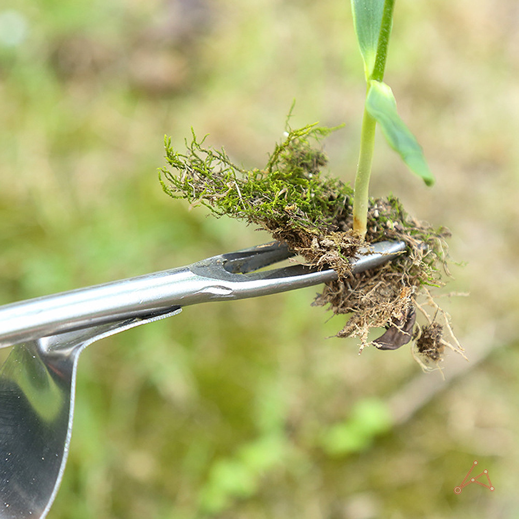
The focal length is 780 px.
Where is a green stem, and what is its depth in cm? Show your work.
Pixel: (364, 175)
Opposite edges: (359, 235), (365, 108)
Size in the image = sqrt((365 - 359)^2 + (235 - 108)^2) = 127 px
Actual size: about 3.9 cm
Distance from the camera = focal length * actual size / size in the image = 780 * 3.9 / 127 = 24.0 cm
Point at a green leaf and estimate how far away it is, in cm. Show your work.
Pixel: (396, 129)
Opposite edges: (369, 83), (430, 185)
Size in the image = sqrt((430 - 369)^2 + (185 - 83)^2) = 119 px
Actual size: about 3.1 cm
Distance from the camera = focal length * actual size / size in the image = 780 * 3.1 / 119 = 20.3 cm
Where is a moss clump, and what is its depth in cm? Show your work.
Pixel: (318, 228)
Opposite edges: (166, 139), (448, 326)
Size in the image = sqrt((448 - 166)^2 + (326 - 139)^2) = 338 px
Actual size: about 10.9 cm
Distance from the camera = focal length * actual size / size in the image = 780 * 10.9 / 338 = 25.2 cm
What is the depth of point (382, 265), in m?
0.25
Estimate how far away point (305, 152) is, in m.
0.26
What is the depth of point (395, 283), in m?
0.25
